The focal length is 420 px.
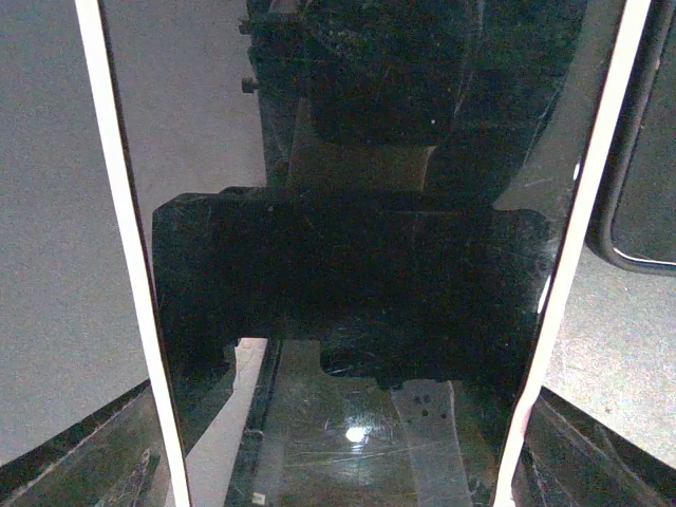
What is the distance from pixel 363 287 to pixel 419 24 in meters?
0.04

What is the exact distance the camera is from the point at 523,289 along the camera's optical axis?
0.240 feet

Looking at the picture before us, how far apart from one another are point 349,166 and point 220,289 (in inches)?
1.28

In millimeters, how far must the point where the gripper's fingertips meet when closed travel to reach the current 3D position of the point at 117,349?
98

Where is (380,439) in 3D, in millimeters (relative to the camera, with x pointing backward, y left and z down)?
(-86, -9, 38)

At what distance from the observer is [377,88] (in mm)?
65

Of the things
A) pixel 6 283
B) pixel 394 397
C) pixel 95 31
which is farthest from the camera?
pixel 6 283

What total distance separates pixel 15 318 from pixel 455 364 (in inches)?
6.11

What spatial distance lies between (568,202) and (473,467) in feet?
0.19

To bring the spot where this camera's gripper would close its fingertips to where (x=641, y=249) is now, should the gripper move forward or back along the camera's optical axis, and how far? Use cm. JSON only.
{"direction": "forward", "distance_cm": 2.7}

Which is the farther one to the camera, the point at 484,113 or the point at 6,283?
the point at 6,283

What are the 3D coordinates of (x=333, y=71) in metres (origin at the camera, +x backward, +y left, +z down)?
(-0.065, 0.001, -0.029)

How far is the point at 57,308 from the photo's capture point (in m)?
0.15

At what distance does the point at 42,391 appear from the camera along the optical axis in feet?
0.52

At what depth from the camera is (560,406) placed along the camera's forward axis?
0.07 metres

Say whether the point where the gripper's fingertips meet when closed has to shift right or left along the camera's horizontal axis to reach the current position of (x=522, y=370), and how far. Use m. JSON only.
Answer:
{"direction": "right", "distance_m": 0.034}

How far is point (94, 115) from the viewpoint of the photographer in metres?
0.12

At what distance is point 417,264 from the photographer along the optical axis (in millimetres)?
73

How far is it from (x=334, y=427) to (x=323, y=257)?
37mm

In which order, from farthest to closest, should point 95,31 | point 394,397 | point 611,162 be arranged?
point 611,162, point 394,397, point 95,31

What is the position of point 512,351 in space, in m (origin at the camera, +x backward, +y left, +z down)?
(-0.077, -0.032, 0.017)

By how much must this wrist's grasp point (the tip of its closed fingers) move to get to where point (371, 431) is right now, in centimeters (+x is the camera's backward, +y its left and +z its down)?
(1.0, -0.6, 0.3)

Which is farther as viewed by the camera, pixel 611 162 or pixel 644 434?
pixel 644 434

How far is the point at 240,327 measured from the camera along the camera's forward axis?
0.08 meters

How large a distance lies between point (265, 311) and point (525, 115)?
0.182ft

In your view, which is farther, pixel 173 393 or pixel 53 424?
pixel 53 424

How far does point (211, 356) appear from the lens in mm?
81
